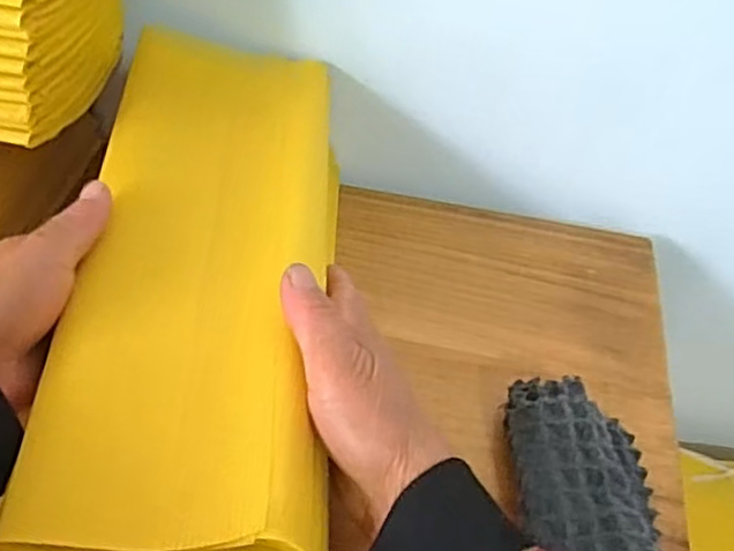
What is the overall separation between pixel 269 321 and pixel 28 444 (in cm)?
11.4

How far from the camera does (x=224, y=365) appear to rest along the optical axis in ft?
1.039

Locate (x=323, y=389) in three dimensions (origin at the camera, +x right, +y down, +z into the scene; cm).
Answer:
(-1.8, 4.6, 29.8)

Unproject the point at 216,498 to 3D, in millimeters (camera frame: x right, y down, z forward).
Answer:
(-56, 83, 270)

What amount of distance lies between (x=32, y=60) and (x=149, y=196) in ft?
0.280

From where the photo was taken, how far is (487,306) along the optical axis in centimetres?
47.7

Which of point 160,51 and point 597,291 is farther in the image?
point 597,291

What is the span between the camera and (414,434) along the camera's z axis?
293 mm

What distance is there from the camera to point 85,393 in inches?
11.54

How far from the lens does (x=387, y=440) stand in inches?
11.27

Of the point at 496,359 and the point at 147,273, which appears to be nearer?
the point at 147,273

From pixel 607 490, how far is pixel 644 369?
104 mm

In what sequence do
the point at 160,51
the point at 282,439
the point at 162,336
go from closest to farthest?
1. the point at 282,439
2. the point at 162,336
3. the point at 160,51

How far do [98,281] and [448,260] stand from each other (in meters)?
0.248

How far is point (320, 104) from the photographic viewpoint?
45.2 cm

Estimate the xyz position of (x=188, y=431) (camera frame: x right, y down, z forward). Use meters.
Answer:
(-0.072, 0.063, 0.292)

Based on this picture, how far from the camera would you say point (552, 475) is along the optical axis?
36.5 cm

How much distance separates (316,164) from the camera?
424 millimetres

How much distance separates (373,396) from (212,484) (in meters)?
0.071

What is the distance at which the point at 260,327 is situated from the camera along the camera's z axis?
1.091ft

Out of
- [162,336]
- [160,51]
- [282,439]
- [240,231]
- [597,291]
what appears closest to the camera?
[282,439]

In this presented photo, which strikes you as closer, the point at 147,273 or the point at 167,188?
the point at 147,273

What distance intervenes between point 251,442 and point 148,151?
0.181 metres
